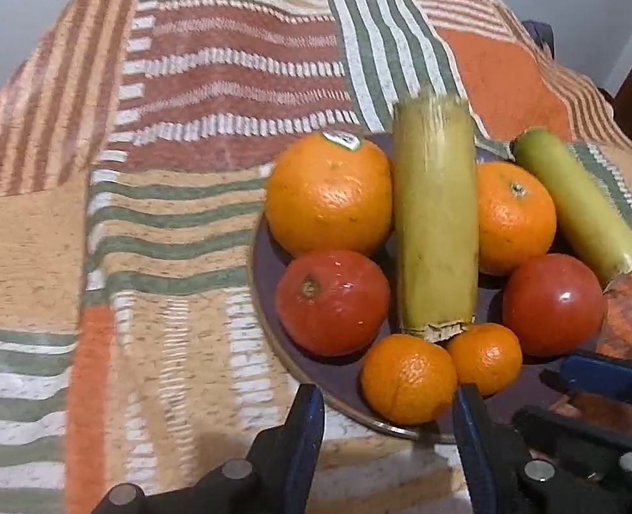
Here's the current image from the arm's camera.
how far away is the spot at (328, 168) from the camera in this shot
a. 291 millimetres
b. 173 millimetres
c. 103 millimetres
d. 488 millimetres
b.
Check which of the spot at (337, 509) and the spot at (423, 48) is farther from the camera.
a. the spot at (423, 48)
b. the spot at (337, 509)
a.
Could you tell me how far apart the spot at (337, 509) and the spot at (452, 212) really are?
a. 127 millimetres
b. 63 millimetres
a.
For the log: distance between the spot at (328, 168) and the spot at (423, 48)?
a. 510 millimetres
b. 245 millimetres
b.
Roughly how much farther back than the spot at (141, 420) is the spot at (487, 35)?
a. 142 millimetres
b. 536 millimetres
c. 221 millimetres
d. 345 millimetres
c.
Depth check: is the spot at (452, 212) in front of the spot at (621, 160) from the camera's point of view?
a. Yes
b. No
a.
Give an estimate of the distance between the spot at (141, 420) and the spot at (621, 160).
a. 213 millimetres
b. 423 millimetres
b.
